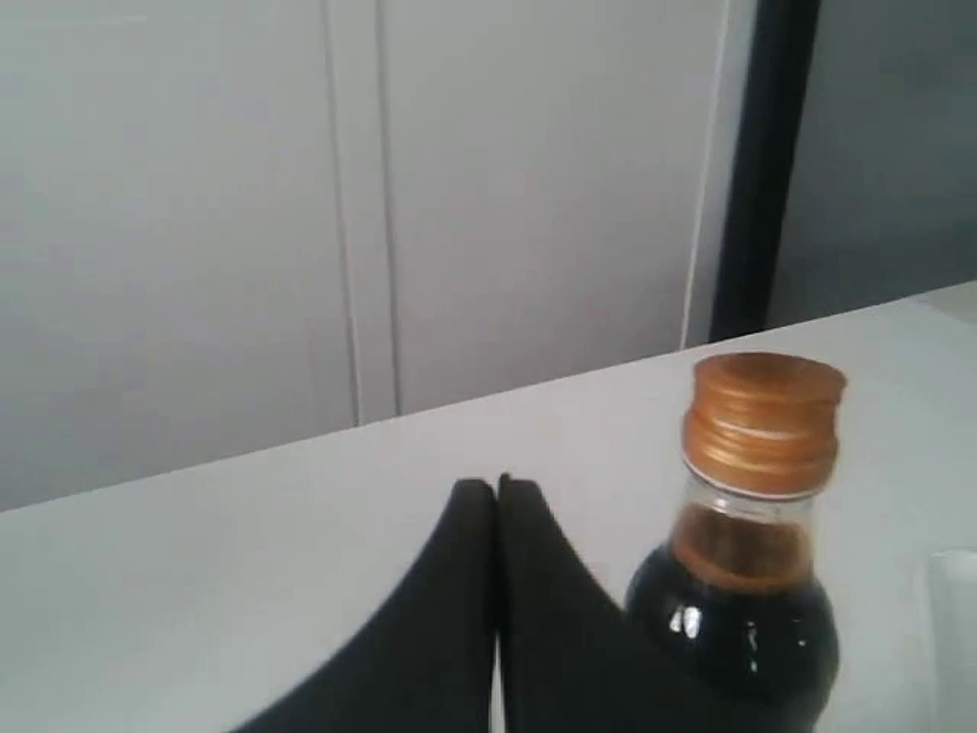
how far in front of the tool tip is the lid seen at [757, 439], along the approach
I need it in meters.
Close to 0.076 m.
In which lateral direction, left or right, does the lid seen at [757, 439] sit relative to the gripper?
The answer is right.
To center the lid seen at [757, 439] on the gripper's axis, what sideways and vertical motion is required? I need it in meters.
It's 0.070 m right and 0.024 m down in the gripper's frame.
